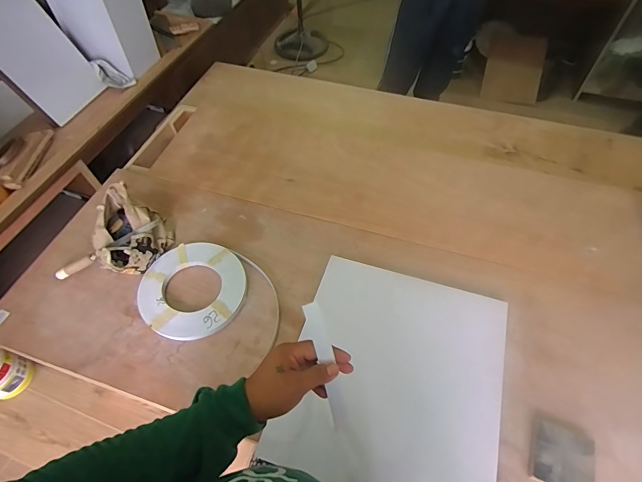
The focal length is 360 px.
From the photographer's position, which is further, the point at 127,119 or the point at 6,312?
the point at 127,119

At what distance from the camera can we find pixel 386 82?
1978 mm

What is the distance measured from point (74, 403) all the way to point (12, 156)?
41.00 inches

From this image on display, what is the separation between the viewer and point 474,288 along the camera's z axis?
0.937 metres

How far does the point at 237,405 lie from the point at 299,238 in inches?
25.41

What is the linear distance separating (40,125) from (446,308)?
208.9cm

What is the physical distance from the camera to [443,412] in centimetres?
73.0

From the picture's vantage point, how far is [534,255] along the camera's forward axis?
38.41 inches

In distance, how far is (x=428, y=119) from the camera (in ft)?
5.798

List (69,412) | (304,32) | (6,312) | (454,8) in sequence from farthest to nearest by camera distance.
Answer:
1. (304,32)
2. (454,8)
3. (69,412)
4. (6,312)

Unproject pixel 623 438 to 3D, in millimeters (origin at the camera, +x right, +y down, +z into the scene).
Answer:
(622, 407, 718)

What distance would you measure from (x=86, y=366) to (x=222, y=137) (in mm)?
811

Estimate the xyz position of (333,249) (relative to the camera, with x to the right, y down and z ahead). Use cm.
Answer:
(3.7, 2.3, 101.8)

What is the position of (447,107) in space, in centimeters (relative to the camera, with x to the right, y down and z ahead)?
(63.3, -66.4, 178.8)

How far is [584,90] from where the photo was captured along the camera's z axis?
209.7 cm

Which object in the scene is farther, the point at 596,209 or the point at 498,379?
the point at 596,209

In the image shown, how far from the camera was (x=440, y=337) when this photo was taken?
770mm

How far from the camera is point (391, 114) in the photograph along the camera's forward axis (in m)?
1.814

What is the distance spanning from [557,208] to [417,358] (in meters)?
0.691

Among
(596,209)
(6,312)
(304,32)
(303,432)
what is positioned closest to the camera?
(303,432)

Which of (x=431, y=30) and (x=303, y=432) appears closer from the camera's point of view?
(x=303, y=432)

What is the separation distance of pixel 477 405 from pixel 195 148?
1135 millimetres

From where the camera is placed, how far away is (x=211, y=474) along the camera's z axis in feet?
1.331
